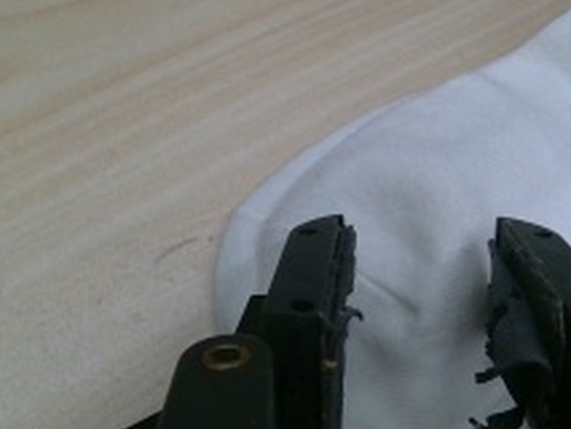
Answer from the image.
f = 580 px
- Need depth of the white sock at pixel (550,199) from the camera. [cm]
= 12.1
- The spot at (194,138) is how far from the camera, in cm?
= 13.4
- How far is the spot at (489,269) to the white sock at pixel (550,199), in cm?
= 3.1
